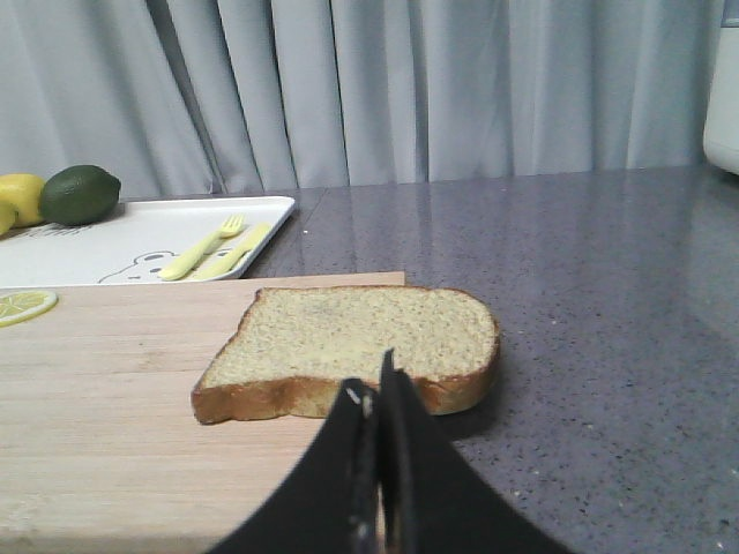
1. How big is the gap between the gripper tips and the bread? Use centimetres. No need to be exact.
17
